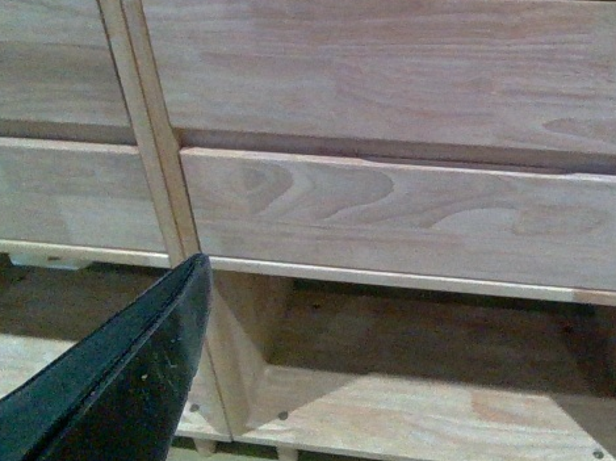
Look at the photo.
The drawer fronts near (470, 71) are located 341 millimetres from the end effector's fingertips.
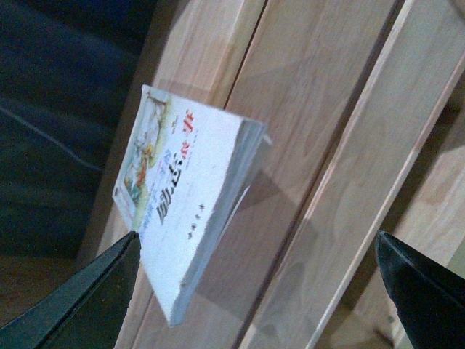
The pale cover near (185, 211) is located 101 millimetres from the end effector's fingertips.
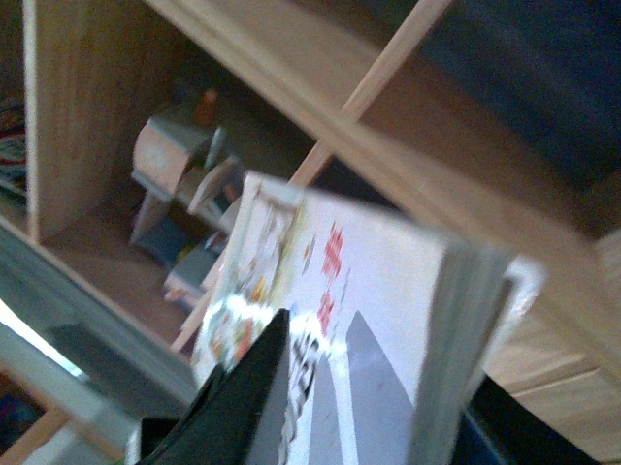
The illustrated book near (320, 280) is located 25 millimetres from the end effector's fingertips.
